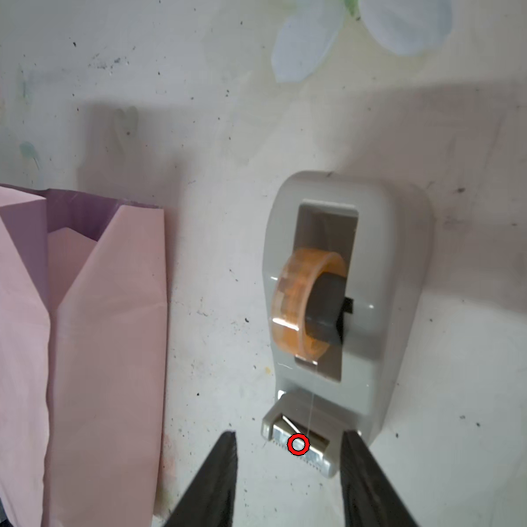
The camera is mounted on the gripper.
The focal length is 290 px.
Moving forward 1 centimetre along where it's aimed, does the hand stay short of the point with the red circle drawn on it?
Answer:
yes
